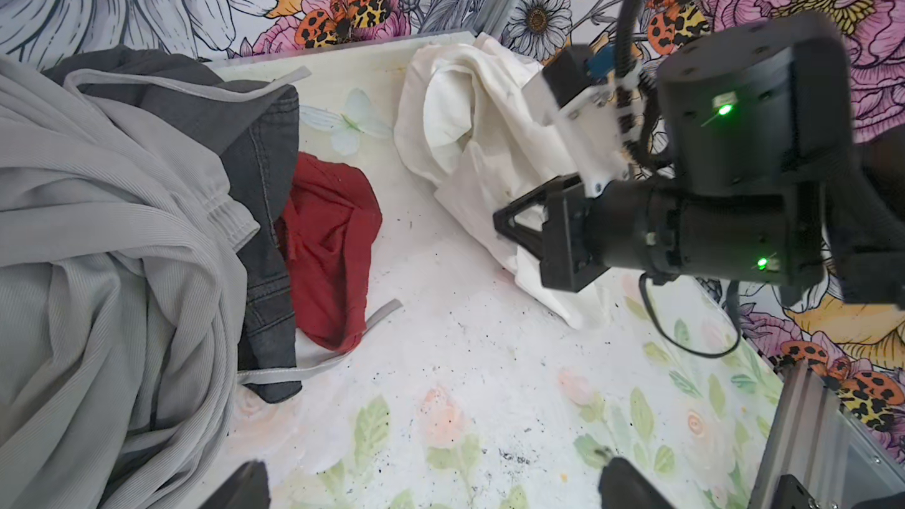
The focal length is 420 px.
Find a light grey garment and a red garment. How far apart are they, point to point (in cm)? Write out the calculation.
Light grey garment: pixel (35, 194), depth: about 18.3 cm
Red garment: pixel (334, 215), depth: about 39.6 cm
Offset across the image: about 7.8 cm
Depth offset = 39.6 - 18.3 = 21.3 cm
Total distance = sqrt(offset across the image^2 + depth offset^2) = sqrt(7.8^2 + 21.3^2) = 22.7 cm
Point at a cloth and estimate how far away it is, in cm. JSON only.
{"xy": [471, 140], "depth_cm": 50.5}
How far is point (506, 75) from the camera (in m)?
0.452
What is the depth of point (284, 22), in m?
0.520
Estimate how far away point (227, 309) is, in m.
0.231
